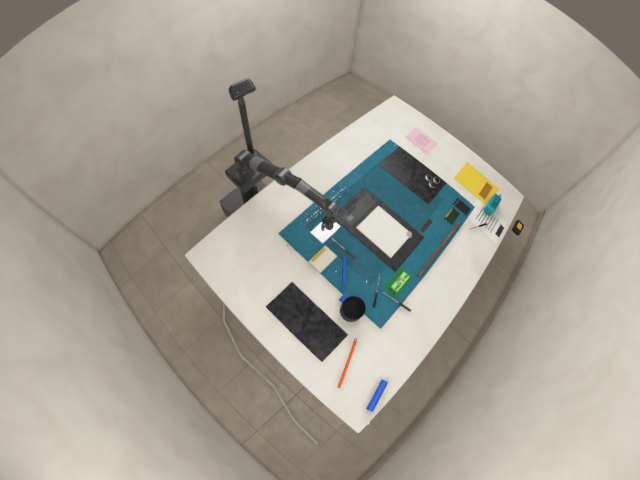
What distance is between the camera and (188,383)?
91.89 inches

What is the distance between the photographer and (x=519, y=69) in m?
2.330

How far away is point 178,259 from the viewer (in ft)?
9.235

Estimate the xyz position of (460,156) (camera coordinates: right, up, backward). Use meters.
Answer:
(1.410, 0.838, -2.661)

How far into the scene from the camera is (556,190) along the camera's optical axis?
9.560ft

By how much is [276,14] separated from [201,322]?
321.0 centimetres

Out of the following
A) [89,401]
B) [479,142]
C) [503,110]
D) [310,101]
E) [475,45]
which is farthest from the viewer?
[310,101]

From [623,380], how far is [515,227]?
183.6 centimetres

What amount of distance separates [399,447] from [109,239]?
12.196 ft

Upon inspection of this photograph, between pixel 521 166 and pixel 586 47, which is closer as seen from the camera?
pixel 586 47

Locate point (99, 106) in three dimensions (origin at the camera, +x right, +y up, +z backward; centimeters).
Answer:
(-181.2, 109.7, -178.4)

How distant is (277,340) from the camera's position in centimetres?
189.2

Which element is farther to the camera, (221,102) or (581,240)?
(221,102)

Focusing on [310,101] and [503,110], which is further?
[310,101]

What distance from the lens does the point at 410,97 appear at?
3790 mm

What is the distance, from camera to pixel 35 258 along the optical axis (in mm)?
1348

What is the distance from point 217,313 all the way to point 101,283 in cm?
121.7

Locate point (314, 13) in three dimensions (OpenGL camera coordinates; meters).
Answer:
(-0.065, 2.662, -2.771)

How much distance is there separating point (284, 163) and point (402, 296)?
6.900 ft

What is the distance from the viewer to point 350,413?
1715 millimetres

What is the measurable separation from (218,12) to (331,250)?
2.332m

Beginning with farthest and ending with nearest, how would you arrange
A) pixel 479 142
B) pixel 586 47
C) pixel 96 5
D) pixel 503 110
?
pixel 479 142 → pixel 503 110 → pixel 586 47 → pixel 96 5

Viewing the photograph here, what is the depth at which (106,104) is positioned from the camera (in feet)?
5.997
